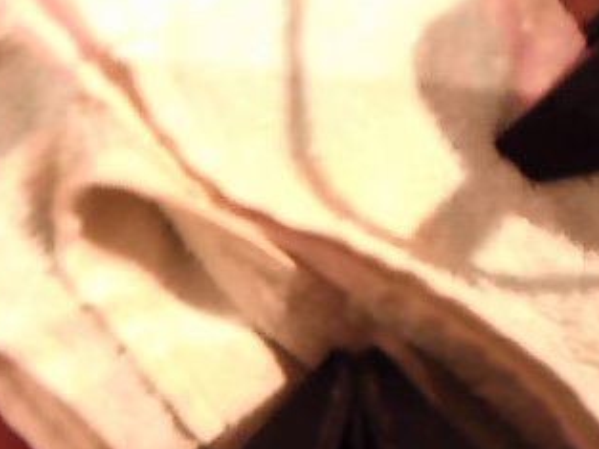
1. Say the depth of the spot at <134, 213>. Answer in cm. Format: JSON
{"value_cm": 12.3}
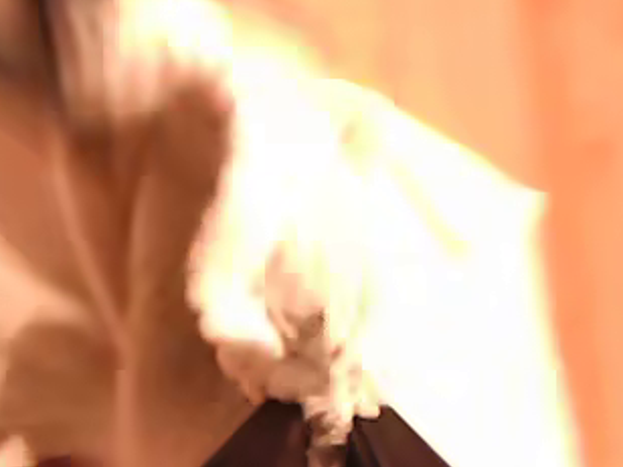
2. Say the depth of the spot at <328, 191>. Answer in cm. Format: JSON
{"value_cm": 11.7}
